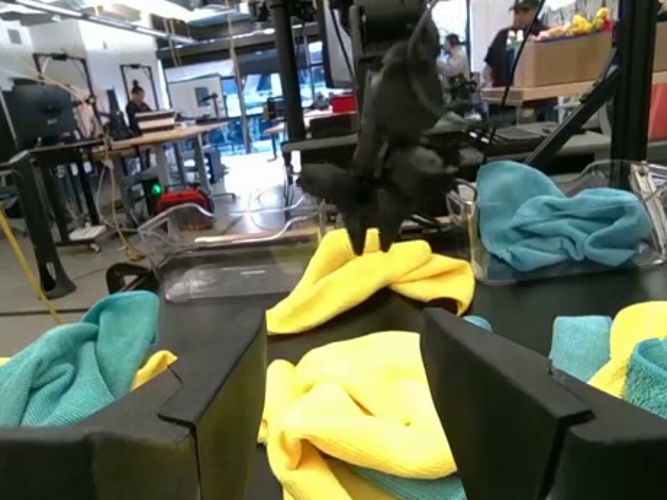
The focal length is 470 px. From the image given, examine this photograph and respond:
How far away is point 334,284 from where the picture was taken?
0.53 metres

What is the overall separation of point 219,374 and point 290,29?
1.18 m

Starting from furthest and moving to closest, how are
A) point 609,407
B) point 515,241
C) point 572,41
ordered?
point 572,41 → point 515,241 → point 609,407

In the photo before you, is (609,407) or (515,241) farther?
(515,241)

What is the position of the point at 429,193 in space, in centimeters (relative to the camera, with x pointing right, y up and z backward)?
(9.8, 5.8, -49.1)

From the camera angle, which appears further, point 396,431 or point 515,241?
point 515,241

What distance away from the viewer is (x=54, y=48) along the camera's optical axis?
4.81 m

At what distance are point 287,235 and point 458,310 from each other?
236 mm

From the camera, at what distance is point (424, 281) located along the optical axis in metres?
0.56

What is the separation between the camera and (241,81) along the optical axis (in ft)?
16.19

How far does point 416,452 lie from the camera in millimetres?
237

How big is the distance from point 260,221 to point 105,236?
4175mm

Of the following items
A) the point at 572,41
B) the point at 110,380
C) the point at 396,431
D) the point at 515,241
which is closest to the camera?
the point at 396,431

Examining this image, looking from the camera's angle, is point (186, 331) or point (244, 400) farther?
point (186, 331)

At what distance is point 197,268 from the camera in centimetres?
66.1

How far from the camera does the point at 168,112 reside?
4.63 metres

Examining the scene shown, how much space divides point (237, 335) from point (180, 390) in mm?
22

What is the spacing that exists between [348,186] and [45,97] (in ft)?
12.86

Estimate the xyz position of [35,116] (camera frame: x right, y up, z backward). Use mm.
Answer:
(-2272, 1017, -3434)

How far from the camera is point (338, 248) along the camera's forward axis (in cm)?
56.1

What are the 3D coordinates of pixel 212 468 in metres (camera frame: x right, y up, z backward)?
(-0.017, -0.030, -0.063)

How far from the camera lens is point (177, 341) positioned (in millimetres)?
529

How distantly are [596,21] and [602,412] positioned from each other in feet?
8.68
